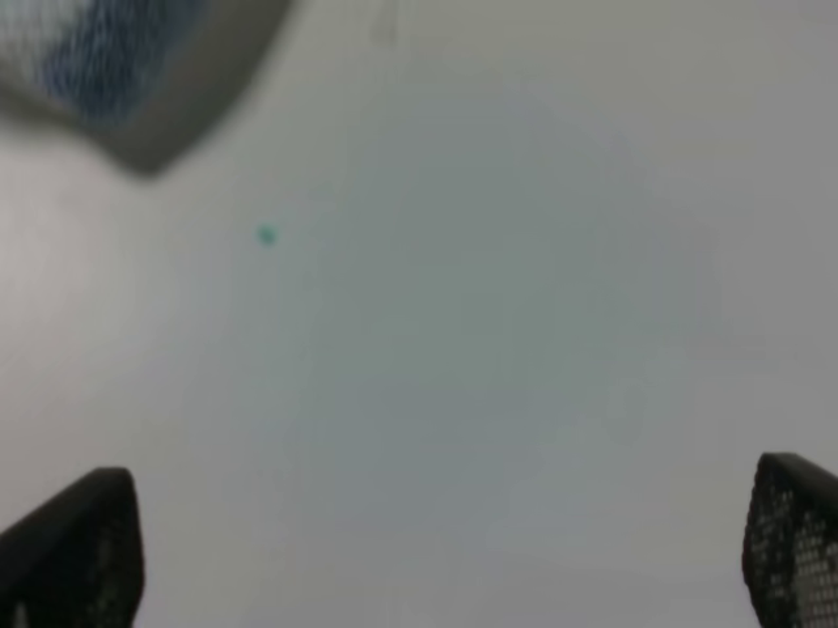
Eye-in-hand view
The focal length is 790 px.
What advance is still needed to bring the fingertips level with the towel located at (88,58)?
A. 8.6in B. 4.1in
A
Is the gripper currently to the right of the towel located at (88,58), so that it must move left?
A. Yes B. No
A
